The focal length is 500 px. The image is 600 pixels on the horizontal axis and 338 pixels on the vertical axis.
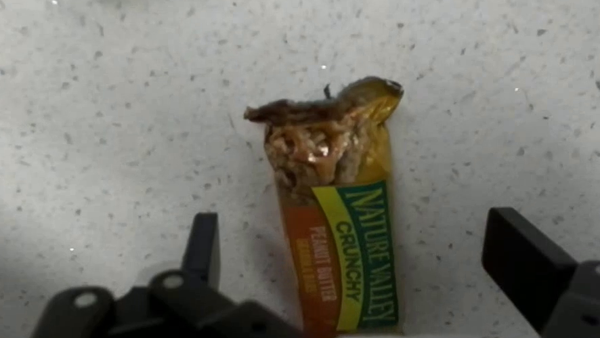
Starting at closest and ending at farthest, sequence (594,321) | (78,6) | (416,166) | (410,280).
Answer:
(594,321)
(78,6)
(416,166)
(410,280)

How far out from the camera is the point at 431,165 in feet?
0.610

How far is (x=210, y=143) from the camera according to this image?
0.184 meters

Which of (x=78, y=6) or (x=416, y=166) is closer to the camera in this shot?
(x=78, y=6)

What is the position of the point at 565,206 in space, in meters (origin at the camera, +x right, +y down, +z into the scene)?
(0.097, 0.014, 0.192)

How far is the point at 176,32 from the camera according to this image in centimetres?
16.6

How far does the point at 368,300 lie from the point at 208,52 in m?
0.108

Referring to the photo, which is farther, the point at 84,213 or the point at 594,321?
the point at 84,213

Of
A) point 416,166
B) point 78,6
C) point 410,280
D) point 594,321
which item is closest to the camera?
point 594,321

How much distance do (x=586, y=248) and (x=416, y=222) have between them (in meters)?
0.065

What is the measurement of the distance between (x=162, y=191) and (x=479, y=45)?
0.125 m

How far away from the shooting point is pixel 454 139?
0.595 ft

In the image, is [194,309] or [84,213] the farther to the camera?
[84,213]

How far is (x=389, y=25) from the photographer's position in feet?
0.541

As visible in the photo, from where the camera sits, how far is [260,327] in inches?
3.61

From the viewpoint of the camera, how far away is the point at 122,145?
0.605 feet

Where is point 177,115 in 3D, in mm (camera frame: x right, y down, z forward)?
(-45, -20, 179)

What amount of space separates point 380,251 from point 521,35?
85 millimetres

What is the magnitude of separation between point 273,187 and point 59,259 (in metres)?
0.101

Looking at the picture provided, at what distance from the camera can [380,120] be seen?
0.171 meters

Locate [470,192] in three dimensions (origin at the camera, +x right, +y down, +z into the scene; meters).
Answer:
(0.063, 0.009, 0.190)

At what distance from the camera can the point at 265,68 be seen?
0.562 feet

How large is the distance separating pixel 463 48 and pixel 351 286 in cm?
9.1
